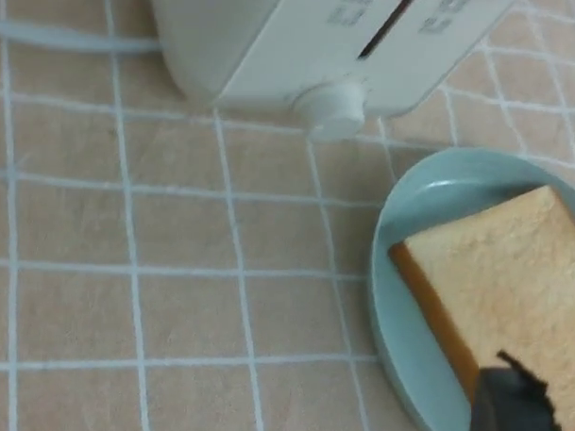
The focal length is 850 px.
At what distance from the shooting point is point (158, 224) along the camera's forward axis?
367 millimetres

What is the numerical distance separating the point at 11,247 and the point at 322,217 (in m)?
0.153

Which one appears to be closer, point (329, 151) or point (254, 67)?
point (254, 67)

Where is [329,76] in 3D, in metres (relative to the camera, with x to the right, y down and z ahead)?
(0.018, -0.061, 0.372)

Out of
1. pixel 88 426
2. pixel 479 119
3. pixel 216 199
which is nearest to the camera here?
pixel 88 426

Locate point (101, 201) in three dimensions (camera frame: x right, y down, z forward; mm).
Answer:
(-78, -6, 357)

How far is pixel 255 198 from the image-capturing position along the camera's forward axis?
0.402 metres

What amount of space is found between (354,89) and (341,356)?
0.398 ft

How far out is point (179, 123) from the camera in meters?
0.396

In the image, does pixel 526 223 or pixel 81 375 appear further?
pixel 526 223

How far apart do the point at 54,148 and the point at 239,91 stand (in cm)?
8.1

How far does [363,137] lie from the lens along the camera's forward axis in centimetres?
45.4

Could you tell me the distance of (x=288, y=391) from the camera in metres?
0.367

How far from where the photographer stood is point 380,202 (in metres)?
0.439

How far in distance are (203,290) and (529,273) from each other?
0.539ft

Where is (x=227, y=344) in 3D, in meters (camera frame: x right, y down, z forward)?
(-0.026, 0.055, 0.361)

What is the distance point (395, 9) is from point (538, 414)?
0.846ft

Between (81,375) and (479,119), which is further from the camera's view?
(479,119)

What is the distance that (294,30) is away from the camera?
1.086ft

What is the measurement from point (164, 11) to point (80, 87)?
5.1 centimetres

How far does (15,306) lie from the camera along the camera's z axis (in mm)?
318

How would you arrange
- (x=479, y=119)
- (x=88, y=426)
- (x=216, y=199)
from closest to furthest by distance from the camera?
(x=88, y=426) < (x=216, y=199) < (x=479, y=119)

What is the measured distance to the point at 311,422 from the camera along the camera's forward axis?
0.367m
